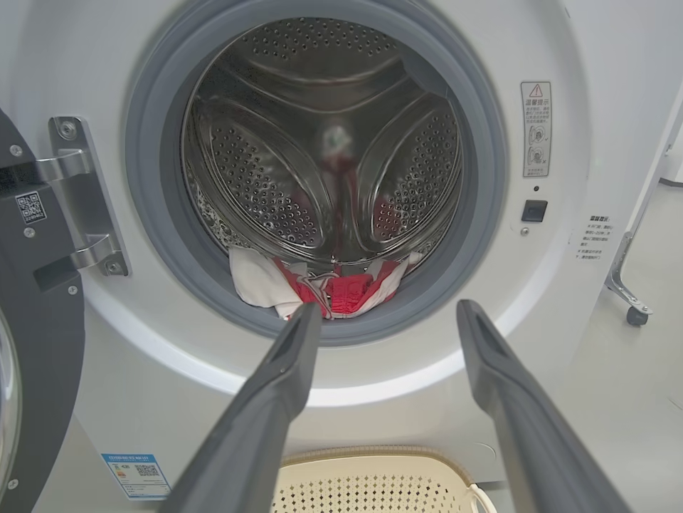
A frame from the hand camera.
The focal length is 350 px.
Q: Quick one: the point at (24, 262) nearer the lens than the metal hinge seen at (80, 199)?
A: Yes
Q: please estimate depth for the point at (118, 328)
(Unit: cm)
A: 37.1 centimeters
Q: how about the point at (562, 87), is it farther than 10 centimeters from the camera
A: Yes
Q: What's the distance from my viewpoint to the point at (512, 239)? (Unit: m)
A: 0.327 meters
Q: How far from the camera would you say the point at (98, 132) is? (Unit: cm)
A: 30.0 centimeters
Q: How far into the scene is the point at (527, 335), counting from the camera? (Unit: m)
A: 0.366 meters
